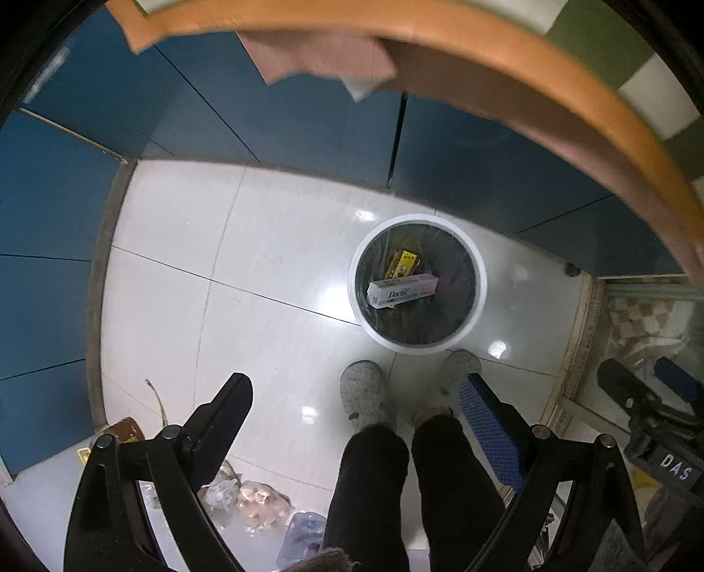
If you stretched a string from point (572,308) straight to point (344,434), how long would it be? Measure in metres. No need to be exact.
0.72 metres
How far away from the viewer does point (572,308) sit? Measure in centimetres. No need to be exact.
59 centimetres
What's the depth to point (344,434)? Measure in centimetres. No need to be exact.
62 centimetres
